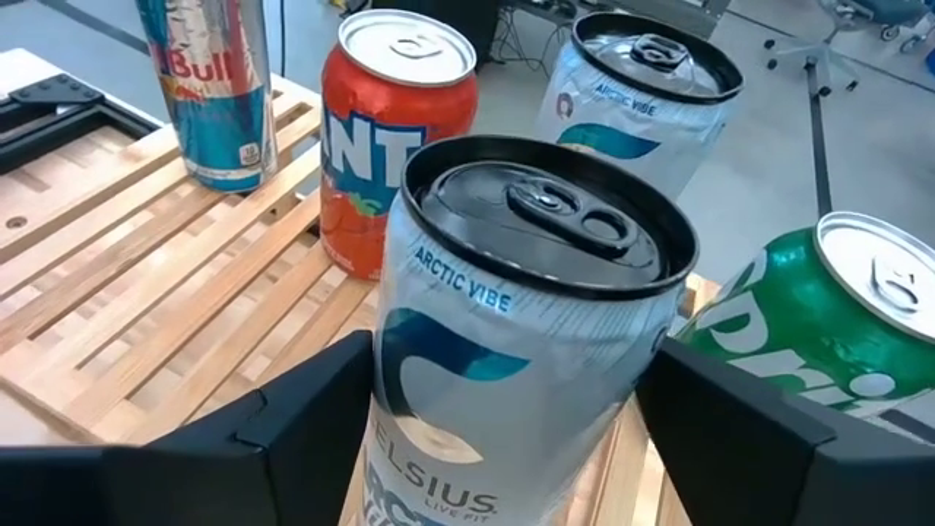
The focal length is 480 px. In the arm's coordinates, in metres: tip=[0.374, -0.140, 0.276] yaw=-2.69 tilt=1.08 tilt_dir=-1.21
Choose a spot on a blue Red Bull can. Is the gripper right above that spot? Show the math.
Blue Red Bull can: at (219, 88)
Where the gripper would land: (510, 348)
Offset right in the image ≈ -0.124 m
Offset up in the image ≈ 0.157 m
Image right, in the arm's axes = (cos(yaw), sin(yaw)) = (cos(-2.69), sin(-2.69)) = (-0.900, -0.436)
Image up, in the arm's axes = (-sin(yaw), cos(yaw)) = (0.436, -0.900)
Move = offset right × image right + offset up × image up = -0.124 × (-0.900, -0.436) + 0.157 × (0.436, -0.900) = (0.180, -0.087) m
Goal = tip + move = (0.374, -0.140) + (0.180, -0.087) = (0.554, -0.227) m
Distance to move = √(0.180² + (-0.087)²) = 0.200 m
Lined up (within 0.02 m)? 0.200 ≥ 0.02, so no
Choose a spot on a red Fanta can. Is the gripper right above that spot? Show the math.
Red Fanta can: at (395, 132)
Where the gripper would land: (510, 348)
Offset right in the image ≈ -0.035 m
Offset up in the image ≈ 0.099 m
Image right, in the arm's axes = (cos(yaw), sin(yaw)) = (cos(-2.69), sin(-2.69)) = (-0.900, -0.436)
Image up, in the arm's axes = (-sin(yaw), cos(yaw)) = (0.436, -0.900)
Move = offset right × image right + offset up × image up = -0.035 × (-0.900, -0.436) + 0.099 × (0.436, -0.900) = (0.075, -0.074) m
Goal = tip + move = (0.374, -0.140) + (0.075, -0.074) = (0.449, -0.214) m
Distance to move = √(0.075² + (-0.074)²) = 0.105 m
Lined up (within 0.02 m)? 0.105 ≥ 0.02, so no
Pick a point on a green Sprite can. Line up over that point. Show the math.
Green Sprite can: at (818, 336)
Where the gripper would land: (510, 348)
Offset right in the image ≈ 0.107 m
Offset up in the image ≈ 0.025 m
Image right, in the arm's axes = (cos(yaw), sin(yaw)) = (cos(-2.69), sin(-2.69)) = (-0.900, -0.436)
Image up, in the arm's axes = (-sin(yaw), cos(yaw)) = (0.436, -0.900)
Move = offset right × image right + offset up × image up = 0.107 × (-0.900, -0.436) + 0.025 × (0.436, -0.900) = (-0.085, -0.069) m
Goal = tip + move = (0.374, -0.140) + (-0.085, -0.069) = (0.289, -0.209) m
Distance to move = √((-0.085)² + (-0.069)²) = 0.109 m
Lined up before the move (within 0.02 m)? 0.109 ≥ 0.02, so no
